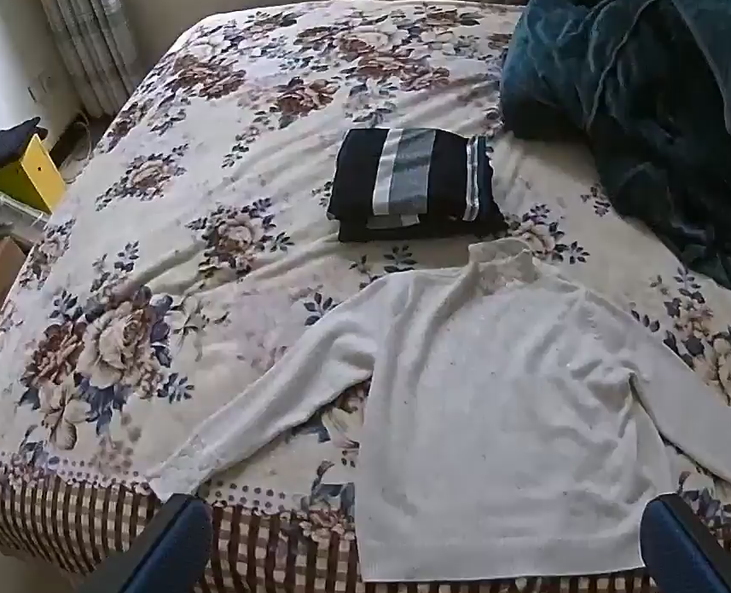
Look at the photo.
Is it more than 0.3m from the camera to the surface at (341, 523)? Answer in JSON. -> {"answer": true}
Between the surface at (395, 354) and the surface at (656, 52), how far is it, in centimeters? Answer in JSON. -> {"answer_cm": 81.9}
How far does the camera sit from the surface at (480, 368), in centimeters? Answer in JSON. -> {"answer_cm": 76.3}
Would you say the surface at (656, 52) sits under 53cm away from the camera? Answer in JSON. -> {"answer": false}
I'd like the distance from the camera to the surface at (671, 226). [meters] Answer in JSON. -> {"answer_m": 0.839}
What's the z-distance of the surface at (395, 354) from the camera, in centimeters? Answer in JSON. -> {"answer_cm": 77.7}
